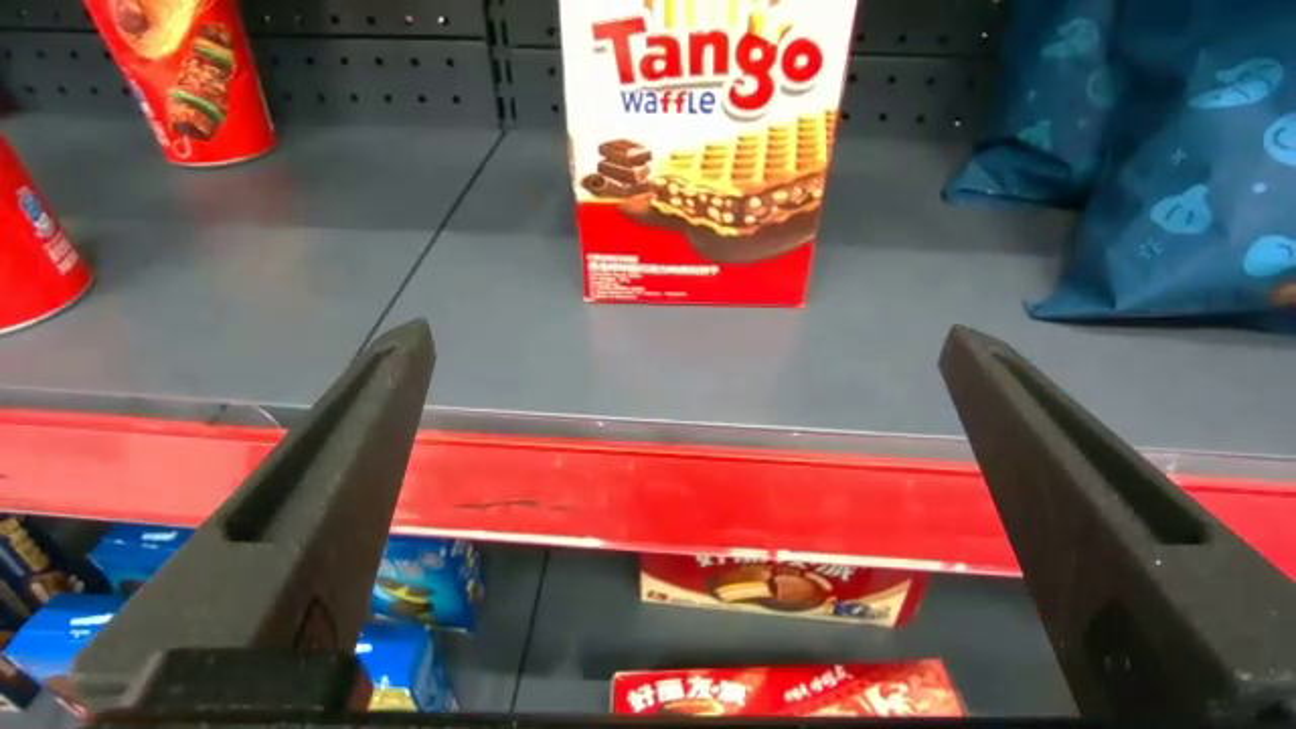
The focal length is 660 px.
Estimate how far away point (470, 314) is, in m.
0.302
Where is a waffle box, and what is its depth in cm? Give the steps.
Pixel: (705, 140)
Opposite edges: (572, 153), (833, 153)
Apparent span = 833 − 572 = 261 px
True span ≈ 10.8 cm
Distance = focal length × true span ÷ apparent span = 660 × 10.8 ÷ 261 = 27.3 cm
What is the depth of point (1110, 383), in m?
0.266
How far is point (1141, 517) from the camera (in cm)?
8.1
